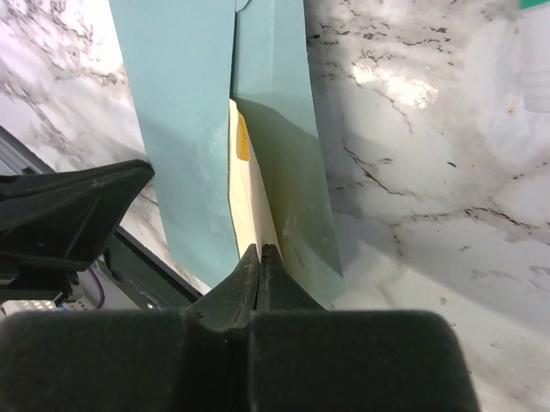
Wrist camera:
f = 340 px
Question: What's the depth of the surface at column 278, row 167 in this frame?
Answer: approx. 6.1 in

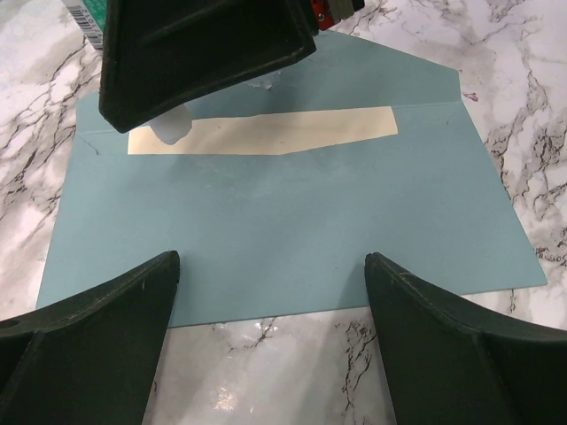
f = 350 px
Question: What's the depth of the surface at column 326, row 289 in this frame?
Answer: approx. 5.9 in

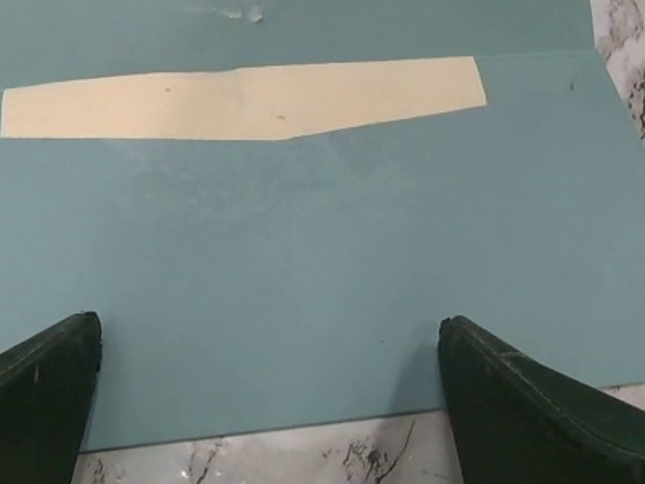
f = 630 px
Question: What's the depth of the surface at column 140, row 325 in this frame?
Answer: approx. 6.1 in

